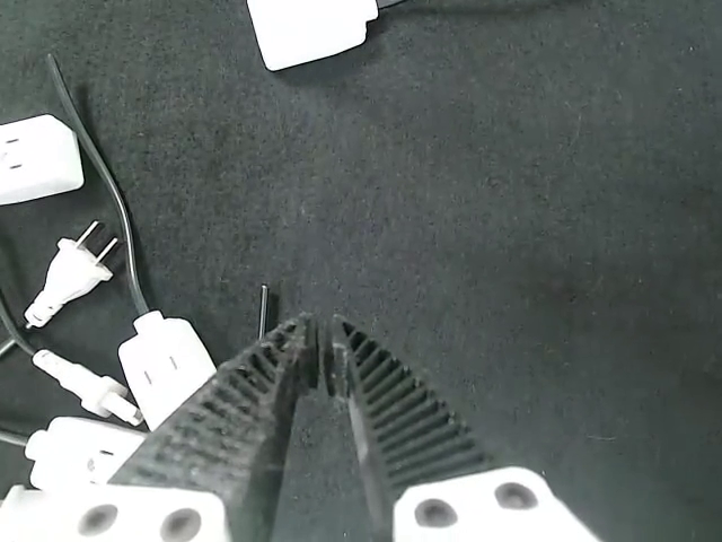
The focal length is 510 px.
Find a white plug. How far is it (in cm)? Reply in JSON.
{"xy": [41, 166], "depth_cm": 22.3}
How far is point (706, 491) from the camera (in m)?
0.208
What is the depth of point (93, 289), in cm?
23.3
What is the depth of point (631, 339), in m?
0.218
